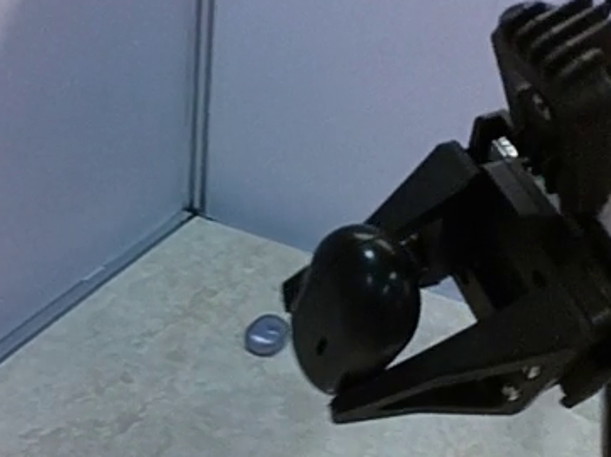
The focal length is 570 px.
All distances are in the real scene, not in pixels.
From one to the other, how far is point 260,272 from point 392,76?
1.155 feet

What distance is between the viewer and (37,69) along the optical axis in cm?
59.8

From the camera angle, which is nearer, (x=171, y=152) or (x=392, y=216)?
(x=392, y=216)

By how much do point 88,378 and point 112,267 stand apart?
239mm

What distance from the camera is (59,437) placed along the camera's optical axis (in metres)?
0.54

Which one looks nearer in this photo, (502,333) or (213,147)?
(502,333)

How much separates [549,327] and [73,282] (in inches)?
29.12

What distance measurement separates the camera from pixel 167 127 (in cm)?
90.2

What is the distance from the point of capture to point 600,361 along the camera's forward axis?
0.17 m

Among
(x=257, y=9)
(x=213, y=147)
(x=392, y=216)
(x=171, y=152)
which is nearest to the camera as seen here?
(x=392, y=216)

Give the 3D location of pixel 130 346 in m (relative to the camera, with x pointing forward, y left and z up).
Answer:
(0.681, 0.215, -0.148)

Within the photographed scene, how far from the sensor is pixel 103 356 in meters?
0.66

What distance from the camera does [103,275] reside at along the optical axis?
80.1 centimetres

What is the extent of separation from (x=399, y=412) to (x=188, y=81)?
2.703 ft

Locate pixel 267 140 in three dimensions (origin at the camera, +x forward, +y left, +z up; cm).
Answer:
(95.5, 6.3, 14.7)

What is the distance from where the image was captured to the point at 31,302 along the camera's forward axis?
69.8cm

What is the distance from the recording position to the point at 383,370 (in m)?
0.17

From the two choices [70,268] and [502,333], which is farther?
[70,268]

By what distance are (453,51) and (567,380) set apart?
67.0cm

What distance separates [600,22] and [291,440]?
555 millimetres

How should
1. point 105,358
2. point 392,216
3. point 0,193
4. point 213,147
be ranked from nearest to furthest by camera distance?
point 392,216 < point 0,193 < point 105,358 < point 213,147

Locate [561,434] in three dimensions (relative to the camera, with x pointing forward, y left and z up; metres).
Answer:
(0.633, -0.318, -0.250)

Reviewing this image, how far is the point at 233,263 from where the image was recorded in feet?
2.88
